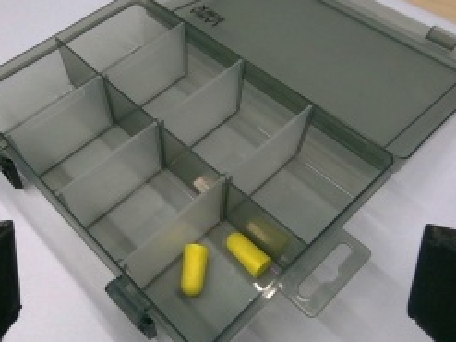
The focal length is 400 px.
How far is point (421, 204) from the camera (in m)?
0.220
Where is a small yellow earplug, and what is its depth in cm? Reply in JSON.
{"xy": [255, 261], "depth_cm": 19.5}
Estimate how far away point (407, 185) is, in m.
0.226
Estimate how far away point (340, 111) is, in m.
0.252
